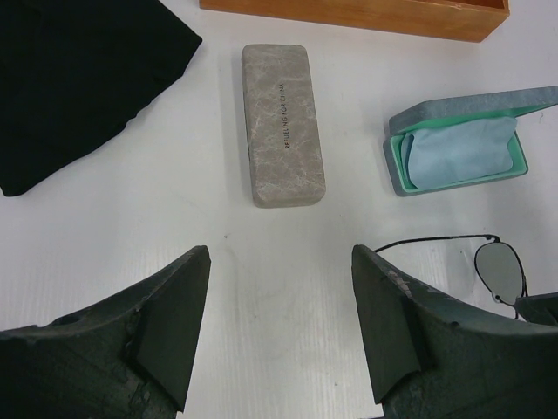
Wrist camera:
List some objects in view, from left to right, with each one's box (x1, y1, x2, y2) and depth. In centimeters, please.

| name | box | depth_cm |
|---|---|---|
| black cloth | [0, 0, 201, 196] | 29.4 |
| black eyeglasses | [375, 235, 528, 308] | 36.2 |
| light blue cleaning cloth | [401, 117, 517, 189] | 36.5 |

